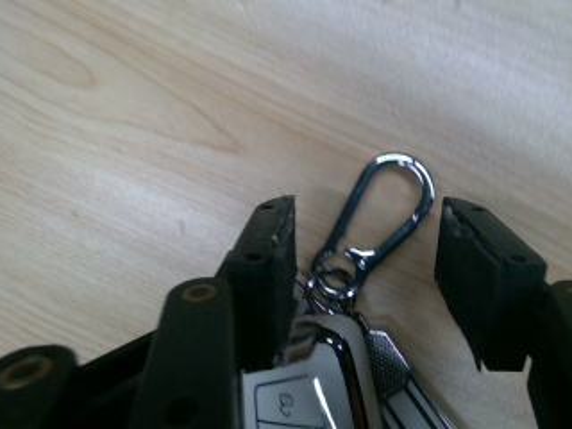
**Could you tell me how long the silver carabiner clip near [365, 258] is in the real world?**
Judging from the image, the silver carabiner clip near [365, 258] is about 5 centimetres long.

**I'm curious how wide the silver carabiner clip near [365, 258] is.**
The breadth of the silver carabiner clip near [365, 258] is about 2 centimetres.

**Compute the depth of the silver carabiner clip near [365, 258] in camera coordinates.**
From the look of it, the silver carabiner clip near [365, 258] is 11 centimetres from the camera.

